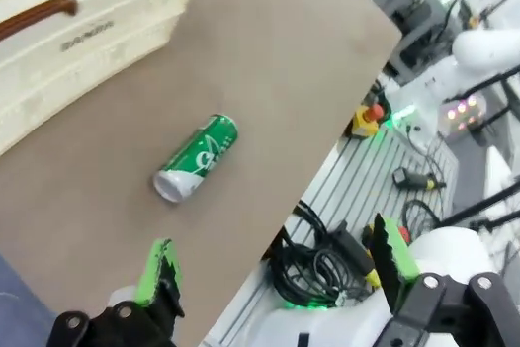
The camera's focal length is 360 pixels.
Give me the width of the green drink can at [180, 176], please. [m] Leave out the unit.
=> 0.046
